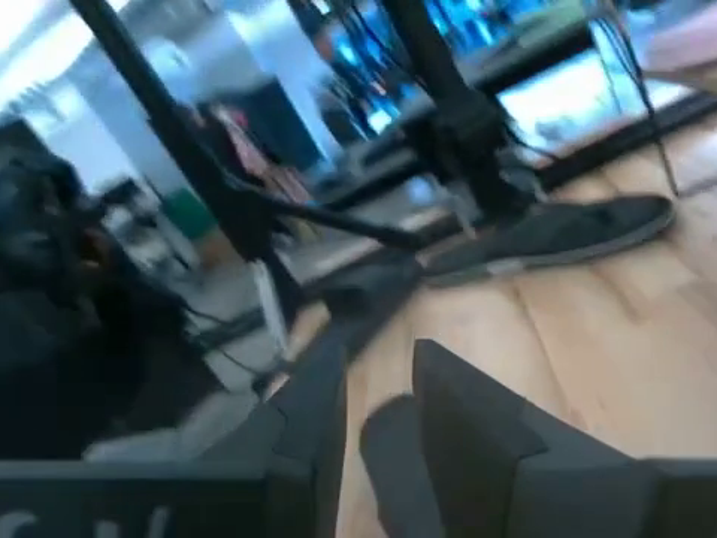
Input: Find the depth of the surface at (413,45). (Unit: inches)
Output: approximately 24.6 in
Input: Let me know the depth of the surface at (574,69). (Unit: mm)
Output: approximately 924 mm
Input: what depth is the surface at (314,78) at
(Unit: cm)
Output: approximately 424.4 cm
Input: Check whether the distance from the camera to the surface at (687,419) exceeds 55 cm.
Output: nope
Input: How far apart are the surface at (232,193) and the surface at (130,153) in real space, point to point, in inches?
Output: approximately 149.2 in
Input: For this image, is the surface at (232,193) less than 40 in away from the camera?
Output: yep
